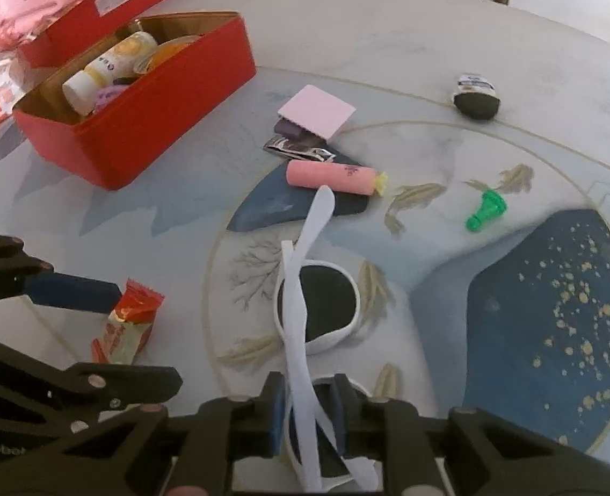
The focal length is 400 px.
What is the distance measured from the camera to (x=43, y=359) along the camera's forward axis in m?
0.199

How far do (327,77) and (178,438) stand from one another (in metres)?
0.319

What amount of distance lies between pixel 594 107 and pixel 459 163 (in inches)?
6.85

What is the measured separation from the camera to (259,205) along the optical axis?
0.244 m

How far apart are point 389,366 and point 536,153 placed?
0.612ft

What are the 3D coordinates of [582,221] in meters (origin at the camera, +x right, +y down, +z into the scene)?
(0.171, -0.021, 0.203)

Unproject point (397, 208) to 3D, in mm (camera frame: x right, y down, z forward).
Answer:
(53, -24, 227)

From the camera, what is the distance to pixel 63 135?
9.94 inches

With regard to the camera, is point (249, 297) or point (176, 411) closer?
point (176, 411)

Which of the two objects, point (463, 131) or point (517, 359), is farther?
point (463, 131)

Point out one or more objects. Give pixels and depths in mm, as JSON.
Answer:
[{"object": "red-wrapped candy", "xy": [127, 325], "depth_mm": 179}, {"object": "open red tin", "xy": [153, 103], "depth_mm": 271}]

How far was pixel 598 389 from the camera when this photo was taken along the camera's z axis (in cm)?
14.5

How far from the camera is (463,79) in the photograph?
0.276 meters

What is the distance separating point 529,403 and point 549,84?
0.290 m

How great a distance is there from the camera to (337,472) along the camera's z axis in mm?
129

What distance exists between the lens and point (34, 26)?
15.93 inches

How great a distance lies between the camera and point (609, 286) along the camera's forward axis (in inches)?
6.90

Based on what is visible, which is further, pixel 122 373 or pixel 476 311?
pixel 476 311
